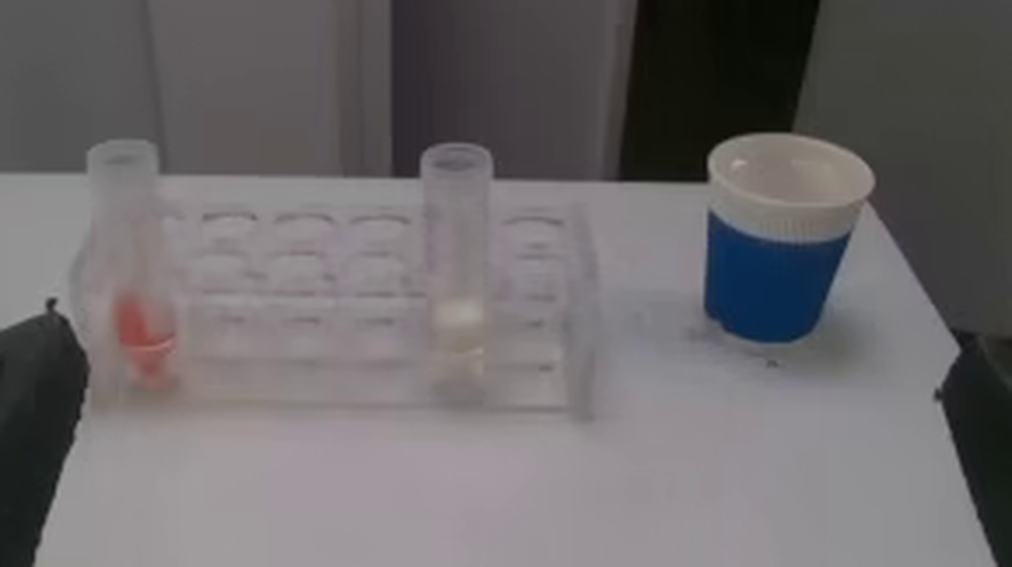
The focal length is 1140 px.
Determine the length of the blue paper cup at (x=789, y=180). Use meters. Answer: 0.100 m.
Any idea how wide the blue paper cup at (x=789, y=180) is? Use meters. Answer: Best guess: 0.063 m.
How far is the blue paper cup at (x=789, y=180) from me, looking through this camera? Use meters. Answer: The depth is 0.558 m.
